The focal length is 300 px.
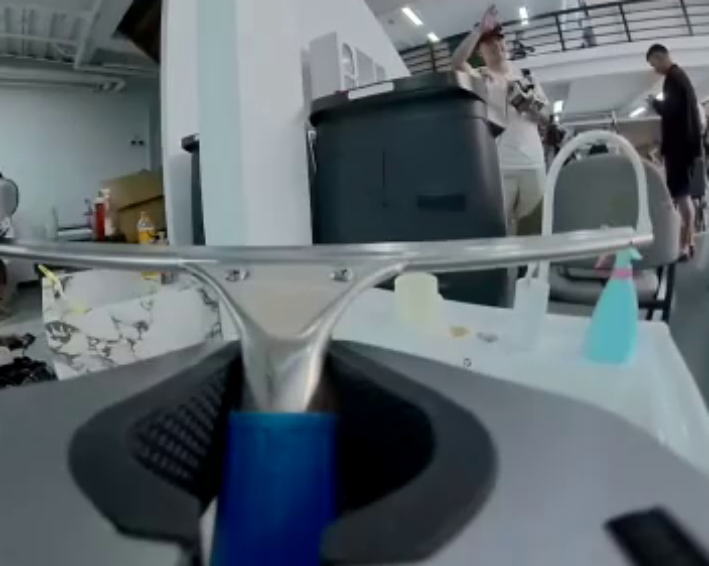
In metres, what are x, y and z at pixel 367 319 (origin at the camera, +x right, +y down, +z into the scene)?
(0.029, 0.078, 0.686)

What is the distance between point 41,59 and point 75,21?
0.979 meters

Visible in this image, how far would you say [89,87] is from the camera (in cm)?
232.6

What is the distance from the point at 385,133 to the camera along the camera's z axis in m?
0.745

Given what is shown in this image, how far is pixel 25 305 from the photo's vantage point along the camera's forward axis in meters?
1.875

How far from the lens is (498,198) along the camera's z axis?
2.538 feet

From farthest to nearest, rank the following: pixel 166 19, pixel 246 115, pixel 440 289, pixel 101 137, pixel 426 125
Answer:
pixel 101 137 → pixel 166 19 → pixel 440 289 → pixel 426 125 → pixel 246 115

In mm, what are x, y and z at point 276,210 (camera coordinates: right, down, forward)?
(-197, -182, 751)

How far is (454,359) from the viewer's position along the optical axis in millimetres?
550

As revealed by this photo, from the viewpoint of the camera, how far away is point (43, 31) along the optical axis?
128.0 centimetres

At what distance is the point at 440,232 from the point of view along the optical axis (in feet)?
2.543

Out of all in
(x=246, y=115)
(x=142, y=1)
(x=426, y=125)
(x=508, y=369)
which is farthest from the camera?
(x=142, y=1)

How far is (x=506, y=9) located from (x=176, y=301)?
701.5 cm

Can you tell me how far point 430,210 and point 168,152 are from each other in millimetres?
1323

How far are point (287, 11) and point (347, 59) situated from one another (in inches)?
57.67

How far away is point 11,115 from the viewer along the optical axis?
1.697 meters

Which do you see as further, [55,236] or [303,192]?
[55,236]

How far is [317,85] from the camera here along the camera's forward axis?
185.1 centimetres

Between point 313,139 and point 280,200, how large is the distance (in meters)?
0.298

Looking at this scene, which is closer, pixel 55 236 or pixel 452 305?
pixel 452 305

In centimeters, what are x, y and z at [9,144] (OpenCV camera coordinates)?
(-381.4, -127.0, 178.8)

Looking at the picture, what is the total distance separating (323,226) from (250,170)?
335 millimetres

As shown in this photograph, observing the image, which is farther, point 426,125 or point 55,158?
point 55,158
